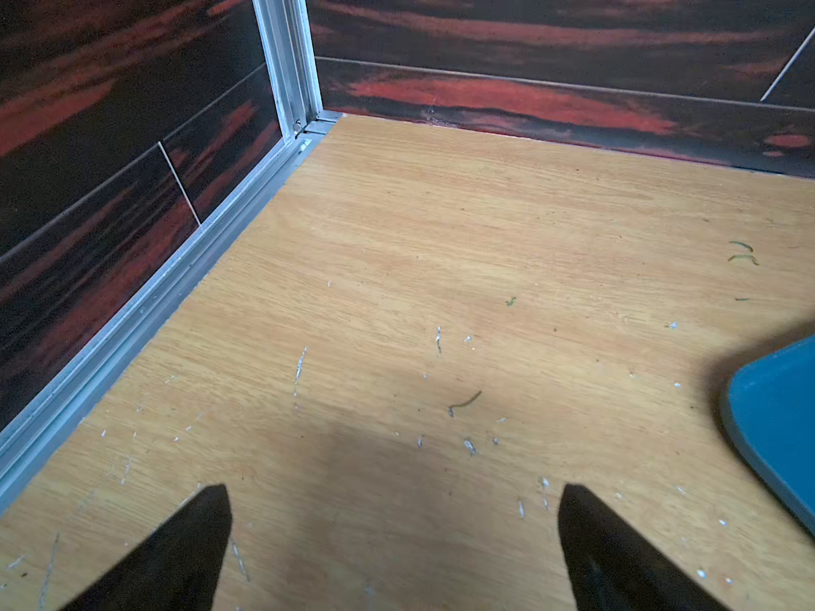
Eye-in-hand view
* **tool tip to the blue tray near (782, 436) (cm):** 21.2
